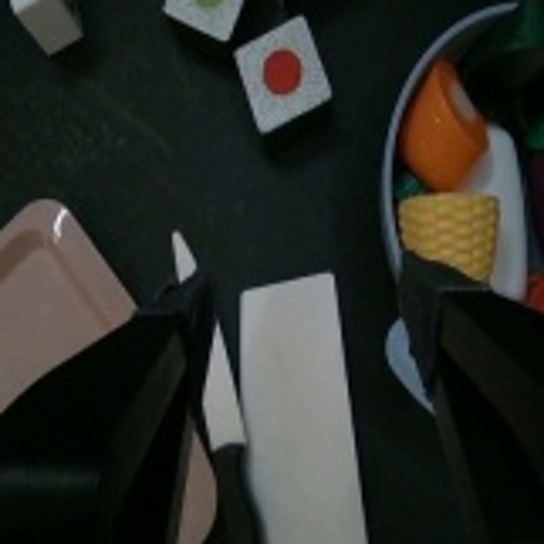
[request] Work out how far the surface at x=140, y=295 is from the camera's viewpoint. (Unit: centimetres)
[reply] It's about 27.5 cm away.
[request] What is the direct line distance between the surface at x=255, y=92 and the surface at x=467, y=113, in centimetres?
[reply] My estimate is 10.0 cm.
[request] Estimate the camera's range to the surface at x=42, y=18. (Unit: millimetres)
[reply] I'd say 267 mm.
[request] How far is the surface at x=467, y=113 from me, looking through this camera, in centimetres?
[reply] I'd say 22.6 cm.
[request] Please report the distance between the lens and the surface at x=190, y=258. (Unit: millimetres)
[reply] The camera is 273 mm from the surface at x=190, y=258.
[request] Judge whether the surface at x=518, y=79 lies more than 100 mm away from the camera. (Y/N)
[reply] Y
